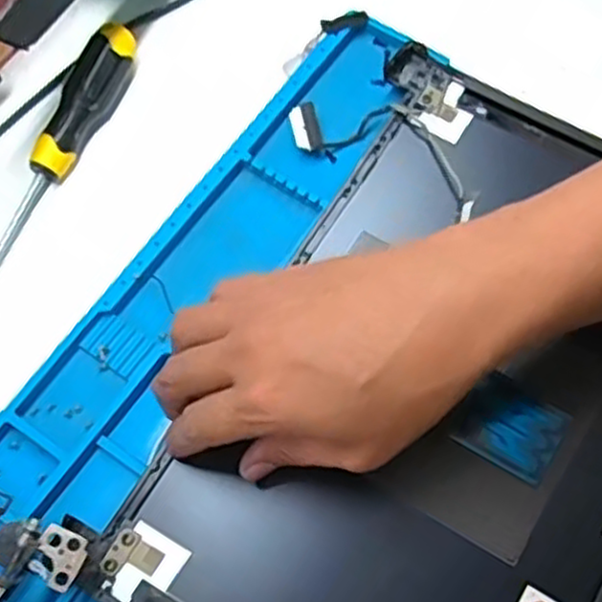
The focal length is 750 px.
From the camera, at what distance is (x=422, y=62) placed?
18.72 inches

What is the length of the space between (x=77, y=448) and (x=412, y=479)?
0.181 meters

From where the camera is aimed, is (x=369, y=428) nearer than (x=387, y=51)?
Yes

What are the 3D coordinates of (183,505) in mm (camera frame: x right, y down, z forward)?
(-60, 105, 379)

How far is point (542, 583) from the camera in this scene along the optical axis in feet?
1.156

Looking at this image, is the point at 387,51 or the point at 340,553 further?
the point at 387,51

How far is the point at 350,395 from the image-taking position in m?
0.298

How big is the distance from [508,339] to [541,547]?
0.129 metres

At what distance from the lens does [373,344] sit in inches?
11.74

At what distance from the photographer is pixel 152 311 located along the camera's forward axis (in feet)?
1.410

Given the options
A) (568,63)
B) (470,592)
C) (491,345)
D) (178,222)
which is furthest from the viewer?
(568,63)

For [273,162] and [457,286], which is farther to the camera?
[273,162]

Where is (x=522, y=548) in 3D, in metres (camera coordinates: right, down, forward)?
(0.110, 0.123, 0.359)

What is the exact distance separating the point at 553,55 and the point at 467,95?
88mm

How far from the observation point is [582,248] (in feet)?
0.979

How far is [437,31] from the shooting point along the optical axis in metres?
0.555

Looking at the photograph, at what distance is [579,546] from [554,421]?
65mm

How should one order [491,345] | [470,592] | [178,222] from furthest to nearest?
[178,222] → [470,592] → [491,345]

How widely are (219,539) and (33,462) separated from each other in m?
0.114

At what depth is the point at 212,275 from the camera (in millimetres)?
441

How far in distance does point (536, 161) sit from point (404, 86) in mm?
94

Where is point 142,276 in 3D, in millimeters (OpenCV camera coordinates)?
(-90, -13, 436)

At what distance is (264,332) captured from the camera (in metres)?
0.319
